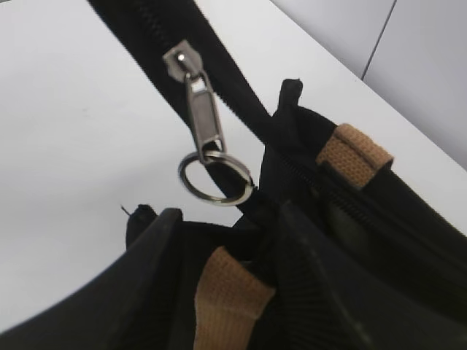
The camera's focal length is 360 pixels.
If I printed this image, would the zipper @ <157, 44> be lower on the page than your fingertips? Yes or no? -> No
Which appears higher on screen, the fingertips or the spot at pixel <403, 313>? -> The fingertips
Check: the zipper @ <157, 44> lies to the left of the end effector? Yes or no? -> Yes
